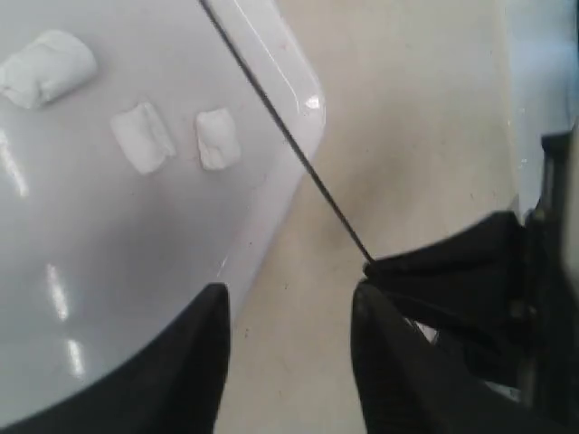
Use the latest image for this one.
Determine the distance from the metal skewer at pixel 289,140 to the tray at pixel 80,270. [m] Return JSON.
{"estimate_m": 0.140}
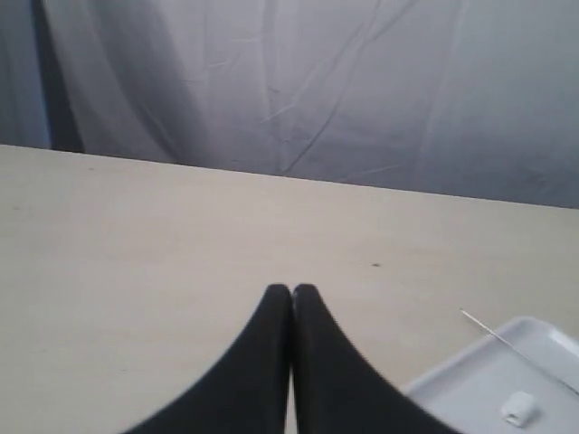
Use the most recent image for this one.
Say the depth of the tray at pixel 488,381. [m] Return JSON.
{"estimate_m": 0.403}
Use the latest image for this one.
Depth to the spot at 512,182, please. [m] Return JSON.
{"estimate_m": 0.889}
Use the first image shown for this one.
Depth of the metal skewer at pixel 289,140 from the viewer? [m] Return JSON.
{"estimate_m": 0.265}
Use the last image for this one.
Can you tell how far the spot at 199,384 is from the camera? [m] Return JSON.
{"estimate_m": 0.072}
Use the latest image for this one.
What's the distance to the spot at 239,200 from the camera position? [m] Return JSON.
{"estimate_m": 0.611}
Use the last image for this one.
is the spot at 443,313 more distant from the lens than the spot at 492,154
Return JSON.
{"estimate": false}
